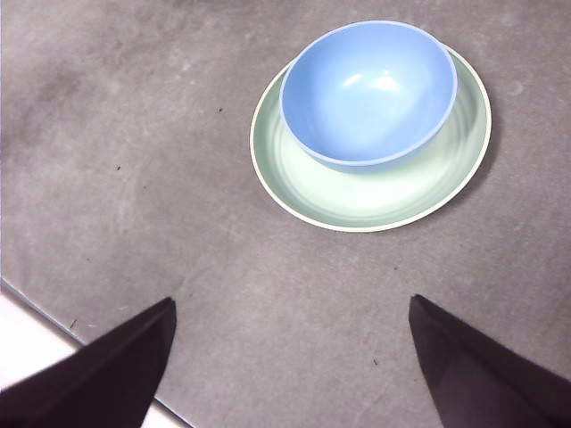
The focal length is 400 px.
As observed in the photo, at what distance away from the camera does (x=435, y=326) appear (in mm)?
102

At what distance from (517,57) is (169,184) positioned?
13.44 inches

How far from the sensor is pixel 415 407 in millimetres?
274

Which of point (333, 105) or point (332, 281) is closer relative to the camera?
point (332, 281)

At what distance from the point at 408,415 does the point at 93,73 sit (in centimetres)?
48.9

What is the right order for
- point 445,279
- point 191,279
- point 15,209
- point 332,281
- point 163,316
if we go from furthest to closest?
point 15,209
point 191,279
point 332,281
point 445,279
point 163,316

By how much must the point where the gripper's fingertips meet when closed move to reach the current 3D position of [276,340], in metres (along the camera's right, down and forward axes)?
(-0.014, 0.070, 0.190)

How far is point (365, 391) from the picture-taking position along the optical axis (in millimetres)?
284

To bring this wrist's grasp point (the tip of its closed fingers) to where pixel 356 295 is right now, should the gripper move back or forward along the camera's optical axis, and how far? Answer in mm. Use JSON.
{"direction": "forward", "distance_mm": 189}

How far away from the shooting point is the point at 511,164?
1.058 ft

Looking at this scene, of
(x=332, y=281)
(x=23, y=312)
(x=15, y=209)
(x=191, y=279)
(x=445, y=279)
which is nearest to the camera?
(x=445, y=279)

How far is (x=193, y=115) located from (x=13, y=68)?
0.978 feet

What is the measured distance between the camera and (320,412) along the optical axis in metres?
0.286

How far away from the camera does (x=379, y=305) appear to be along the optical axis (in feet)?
0.999

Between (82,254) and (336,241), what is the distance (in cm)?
24.5

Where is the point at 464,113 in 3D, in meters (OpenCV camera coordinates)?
(0.144, -0.083, 0.338)

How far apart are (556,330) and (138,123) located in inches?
16.51

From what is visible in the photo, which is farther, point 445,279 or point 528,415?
point 445,279

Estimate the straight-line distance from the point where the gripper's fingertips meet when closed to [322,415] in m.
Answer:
0.199

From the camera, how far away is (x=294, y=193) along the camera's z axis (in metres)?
0.348

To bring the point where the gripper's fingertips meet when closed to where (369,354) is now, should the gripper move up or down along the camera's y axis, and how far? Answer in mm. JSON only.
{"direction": "down", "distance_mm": 74}

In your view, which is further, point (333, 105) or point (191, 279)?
point (333, 105)

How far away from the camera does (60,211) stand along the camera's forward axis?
16.34 inches

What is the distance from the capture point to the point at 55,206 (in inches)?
16.53

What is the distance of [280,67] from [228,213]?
0.168 m

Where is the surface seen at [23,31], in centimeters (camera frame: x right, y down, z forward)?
(-37.4, -25.2, 55.7)

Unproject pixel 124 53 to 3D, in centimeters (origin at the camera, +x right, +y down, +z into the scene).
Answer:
(-20.2, -19.2, 48.6)
